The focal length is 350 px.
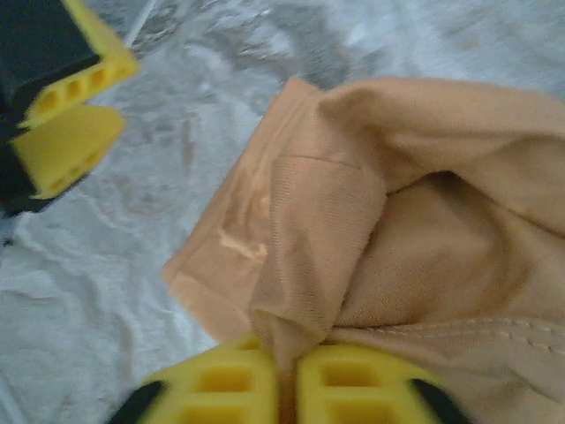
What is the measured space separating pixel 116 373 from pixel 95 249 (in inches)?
3.82

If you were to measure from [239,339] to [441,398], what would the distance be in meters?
0.045

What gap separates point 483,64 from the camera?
0.620 ft

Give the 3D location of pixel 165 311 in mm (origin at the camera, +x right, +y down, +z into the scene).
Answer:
(-84, 71, 245)

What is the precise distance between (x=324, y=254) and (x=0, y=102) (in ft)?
0.387

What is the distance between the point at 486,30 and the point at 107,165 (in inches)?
11.22

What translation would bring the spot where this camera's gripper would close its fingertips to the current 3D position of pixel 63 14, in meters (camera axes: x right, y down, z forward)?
(-0.086, -0.111, 0.038)

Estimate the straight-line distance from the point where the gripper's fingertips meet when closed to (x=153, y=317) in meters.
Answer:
0.187

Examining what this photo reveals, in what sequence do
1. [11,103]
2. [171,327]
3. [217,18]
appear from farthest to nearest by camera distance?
[217,18], [171,327], [11,103]

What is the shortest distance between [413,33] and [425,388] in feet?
0.683

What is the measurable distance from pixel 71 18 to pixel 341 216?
0.133m

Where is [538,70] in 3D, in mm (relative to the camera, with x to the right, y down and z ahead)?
(134, -74, 179)

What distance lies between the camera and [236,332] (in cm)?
19.9

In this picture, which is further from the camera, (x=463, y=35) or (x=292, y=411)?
(x=463, y=35)

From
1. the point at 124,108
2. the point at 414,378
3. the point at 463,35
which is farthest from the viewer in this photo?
the point at 124,108

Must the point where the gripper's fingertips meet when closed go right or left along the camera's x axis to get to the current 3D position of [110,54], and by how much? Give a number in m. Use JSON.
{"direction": "left", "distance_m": 0.072}

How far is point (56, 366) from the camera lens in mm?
278

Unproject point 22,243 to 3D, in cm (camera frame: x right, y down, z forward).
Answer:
(-24.1, 2.8, 31.5)

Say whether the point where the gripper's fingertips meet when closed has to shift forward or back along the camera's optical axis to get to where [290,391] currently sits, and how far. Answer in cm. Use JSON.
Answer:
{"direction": "back", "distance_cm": 2.4}

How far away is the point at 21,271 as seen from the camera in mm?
310

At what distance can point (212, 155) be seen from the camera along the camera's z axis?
24.8cm

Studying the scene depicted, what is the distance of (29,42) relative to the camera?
0.119m

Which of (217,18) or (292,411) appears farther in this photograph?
(217,18)

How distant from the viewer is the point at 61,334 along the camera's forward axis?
11.04 inches

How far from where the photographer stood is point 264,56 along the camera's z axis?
243 millimetres

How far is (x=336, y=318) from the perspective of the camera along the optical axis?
0.275ft

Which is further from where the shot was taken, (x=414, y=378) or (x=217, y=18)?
(x=217, y=18)
